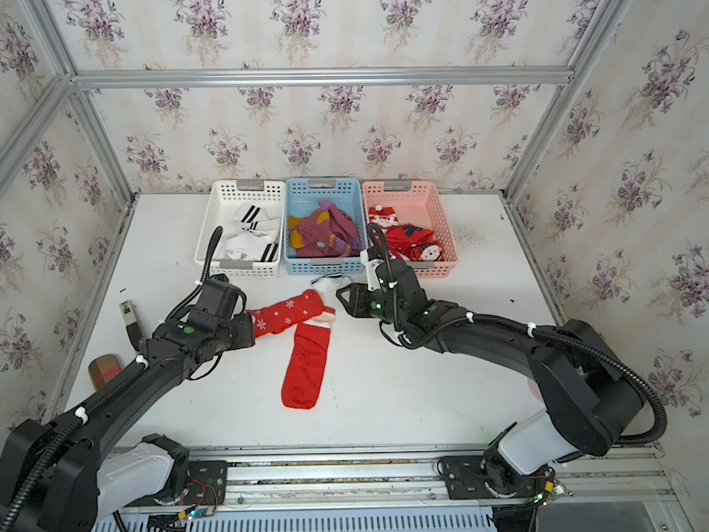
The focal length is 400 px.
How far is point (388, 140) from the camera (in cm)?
114.6
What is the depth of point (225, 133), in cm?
110.8
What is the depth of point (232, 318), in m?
0.769
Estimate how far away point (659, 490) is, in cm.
74.6
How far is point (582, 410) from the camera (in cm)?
44.3
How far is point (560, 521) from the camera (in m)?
0.703
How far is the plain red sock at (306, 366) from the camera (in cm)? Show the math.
Opposite edges: (298, 407), (315, 325)
Physical size ≈ 18.6 cm
Apparent size = √((315 - 298)² + (407 - 325)²) = 84 px
Distance from the camera = focal length · physical size / apparent size = 400 · 18.6 / 84 = 88.6 cm
